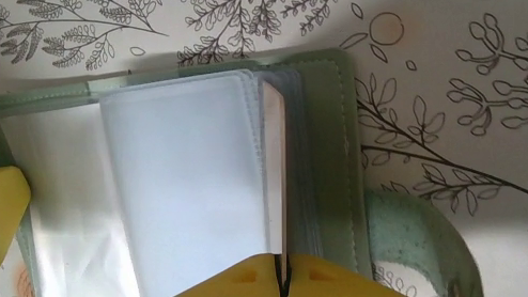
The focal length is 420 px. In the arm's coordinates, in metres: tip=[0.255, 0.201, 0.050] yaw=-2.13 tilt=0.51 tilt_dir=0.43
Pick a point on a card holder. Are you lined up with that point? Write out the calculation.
Card holder: pixel (334, 139)
Going straight down, the gripper lands at: (333, 216)
Offset right in the picture ~ 0.000 m
Offset up in the picture ~ 0.024 m
Picture right, in the arm's axes = (cos(yaw), sin(yaw)) = (cos(-2.13), sin(-2.13)) = (-0.531, -0.848)
Picture up, in the arm's axes = (-sin(yaw), cos(yaw)) = (0.848, -0.531)
Move = offset right * picture right + offset up * picture up = 0.000 * (-0.531, -0.848) + 0.024 * (0.848, -0.531) = (0.020, -0.013) m
New position = tip + move = (0.255, 0.201) + (0.020, -0.013) = (0.275, 0.188) m
Length of the move = sqrt(0.020**2 + (-0.013)**2) = 0.024 m
Lined up (within 0.02 m)? 0.024 >= 0.02, so no
